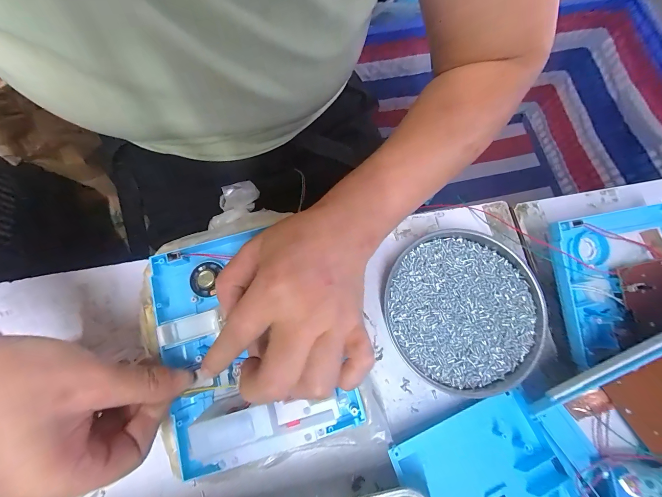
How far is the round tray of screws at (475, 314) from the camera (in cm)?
25.2
